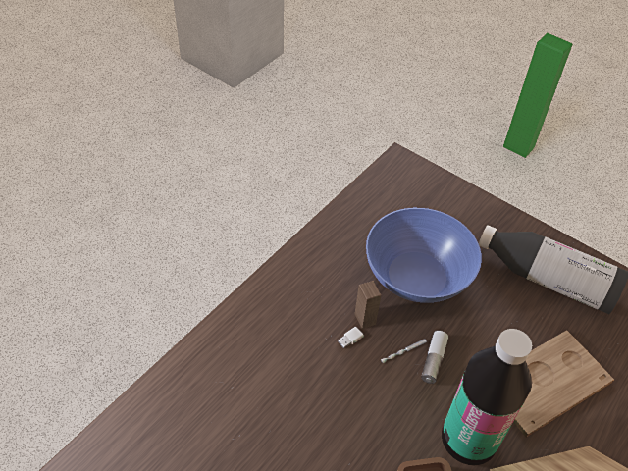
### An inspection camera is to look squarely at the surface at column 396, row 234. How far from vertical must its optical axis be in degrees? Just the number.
54

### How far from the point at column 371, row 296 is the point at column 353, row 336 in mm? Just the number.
62

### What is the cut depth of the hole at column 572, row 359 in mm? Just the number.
5

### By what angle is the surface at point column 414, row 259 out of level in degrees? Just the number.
0

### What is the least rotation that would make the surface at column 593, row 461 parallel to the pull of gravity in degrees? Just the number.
43

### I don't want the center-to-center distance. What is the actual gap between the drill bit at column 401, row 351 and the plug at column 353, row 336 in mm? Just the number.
37

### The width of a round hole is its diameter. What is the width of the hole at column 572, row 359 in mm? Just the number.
25

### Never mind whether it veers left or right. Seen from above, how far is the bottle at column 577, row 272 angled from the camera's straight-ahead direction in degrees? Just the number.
63

